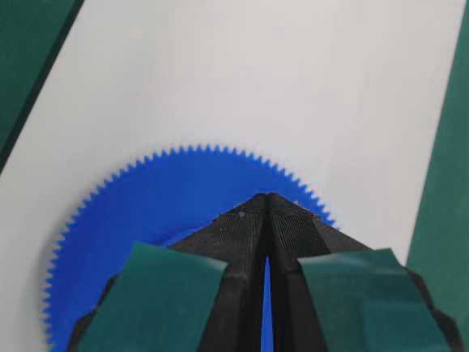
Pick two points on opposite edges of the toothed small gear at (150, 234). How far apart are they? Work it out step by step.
Real size ≈ 13.3 cm
Opposite edges: (45, 289), (279, 169)
Apparent size = √((279 − 45)² + (289 − 169)²) = 263 px
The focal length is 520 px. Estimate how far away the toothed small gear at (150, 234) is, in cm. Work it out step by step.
Depth = focal length × real size / apparent size = 520 × 13.3 / 263 = 26.3 cm
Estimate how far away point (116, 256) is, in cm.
25.4
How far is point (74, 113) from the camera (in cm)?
27.9
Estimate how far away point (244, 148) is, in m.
0.284
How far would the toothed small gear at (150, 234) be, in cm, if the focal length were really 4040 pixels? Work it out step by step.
Depth = focal length × real size / apparent size = 4040 × 13.3 / 263 = 204.3 cm
